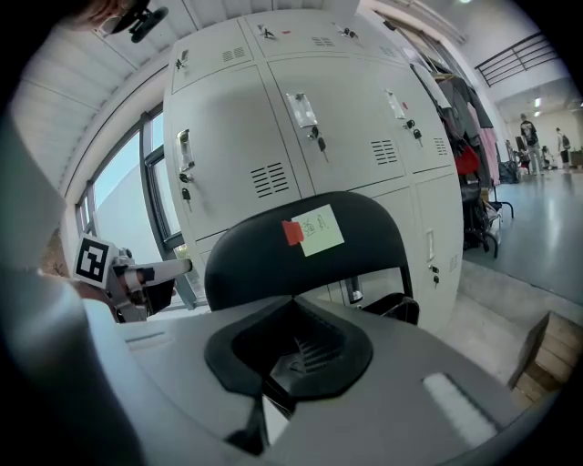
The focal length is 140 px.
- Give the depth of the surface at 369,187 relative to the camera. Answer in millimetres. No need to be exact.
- The estimated depth of the surface at 369,187 from the camera is 285 mm.
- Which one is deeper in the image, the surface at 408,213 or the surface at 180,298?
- Of the pair the surface at 180,298 and the surface at 408,213, the one farther out is the surface at 180,298.
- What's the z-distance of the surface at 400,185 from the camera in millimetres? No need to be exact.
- The z-distance from the camera to the surface at 400,185 is 290 mm.
